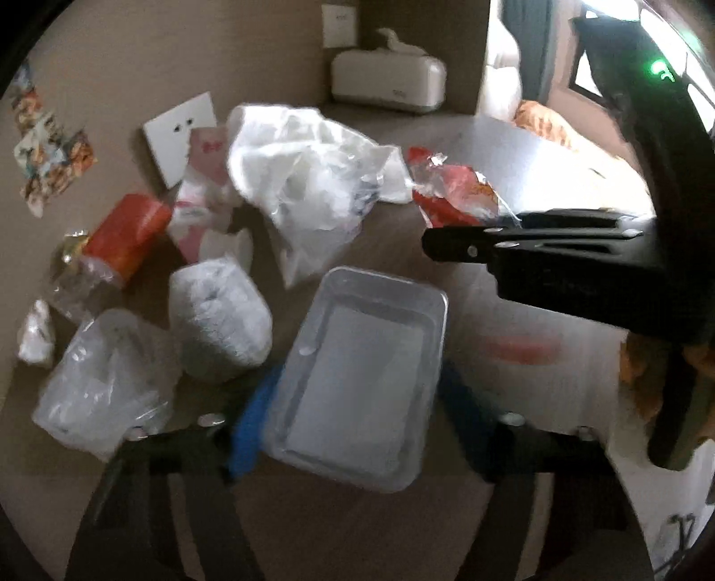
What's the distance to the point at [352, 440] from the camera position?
3.9 in
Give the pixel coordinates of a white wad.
[219, 326]
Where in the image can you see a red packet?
[125, 237]
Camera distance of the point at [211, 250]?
5.4 in
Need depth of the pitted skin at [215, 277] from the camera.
I can't tell, because I don't see any pitted skin.
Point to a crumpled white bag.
[304, 179]
